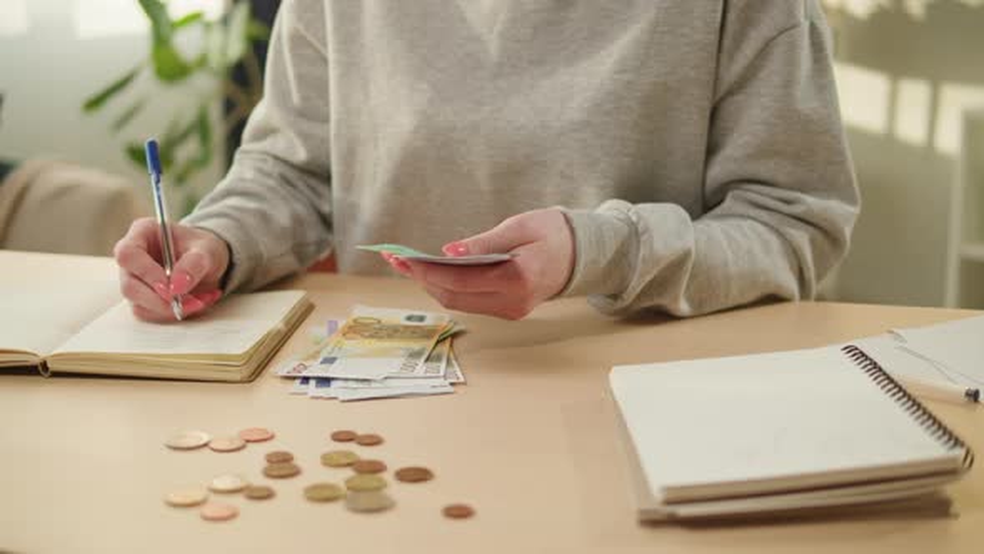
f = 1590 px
Prompt: How long would the blue pen at (162,221) be if I held it up to a ruler?
(1) 13.8 cm
(2) 8.3 cm
(3) 3.0 cm
(4) 5.0 cm
Response: (1) 13.8 cm

Prompt: The stack of euro banknotes at (379,357) and the spiral notebook at (778,434): which of them is farther from the lens?
(1) the stack of euro banknotes
(2) the spiral notebook
Response: (1) the stack of euro banknotes

Prompt: The spiral notebook at (778,434) — how long is it?
(1) 31.5 cm
(2) 12.2 cm
(3) 7.6 cm
(4) 19.6 cm
Response: (4) 19.6 cm

Prompt: Estimate how far from the lens the blue pen at (162,221) is.
(1) 25.2 cm
(2) 120.6 cm
(3) 55.1 cm
(4) 11.5 cm
Response: (2) 120.6 cm

